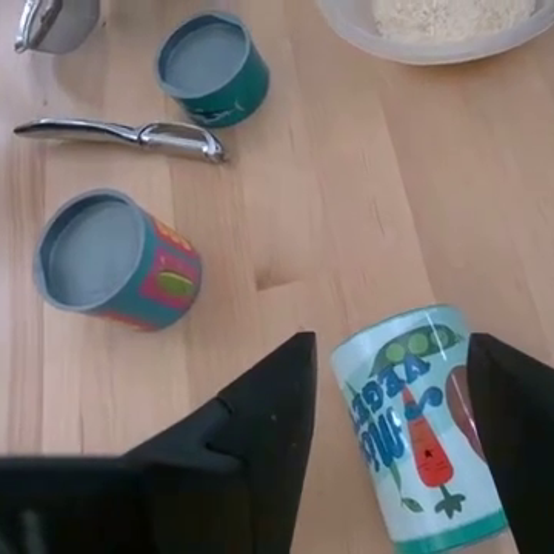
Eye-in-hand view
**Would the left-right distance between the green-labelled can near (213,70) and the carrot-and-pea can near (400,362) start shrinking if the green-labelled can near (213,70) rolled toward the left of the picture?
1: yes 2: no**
2: no

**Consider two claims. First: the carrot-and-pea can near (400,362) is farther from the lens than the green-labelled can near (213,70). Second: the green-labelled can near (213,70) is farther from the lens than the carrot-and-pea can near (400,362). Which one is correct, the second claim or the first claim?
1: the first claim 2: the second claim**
2: the second claim

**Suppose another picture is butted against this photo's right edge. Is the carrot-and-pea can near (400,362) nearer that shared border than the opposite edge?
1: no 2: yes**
2: yes

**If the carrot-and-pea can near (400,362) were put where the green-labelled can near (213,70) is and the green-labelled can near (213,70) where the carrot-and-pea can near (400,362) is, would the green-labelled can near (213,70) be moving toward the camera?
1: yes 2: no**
1: yes

